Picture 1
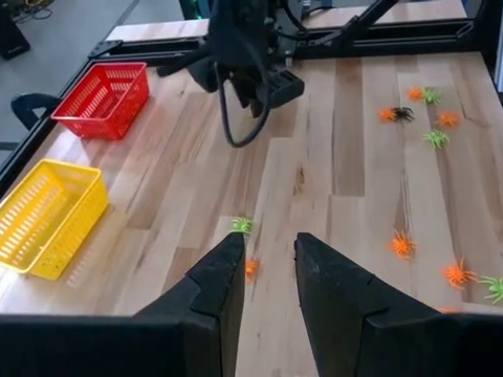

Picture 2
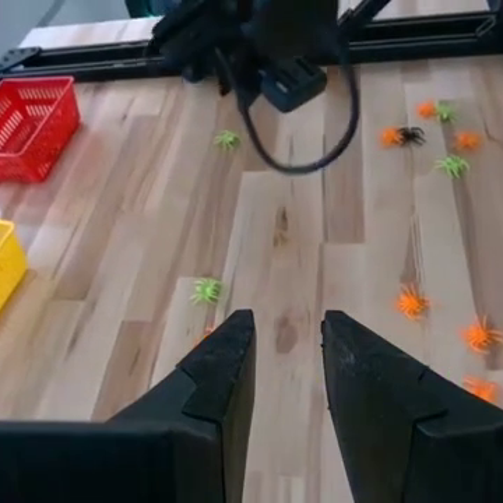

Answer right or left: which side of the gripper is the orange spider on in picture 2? right
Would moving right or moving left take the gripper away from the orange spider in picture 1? left
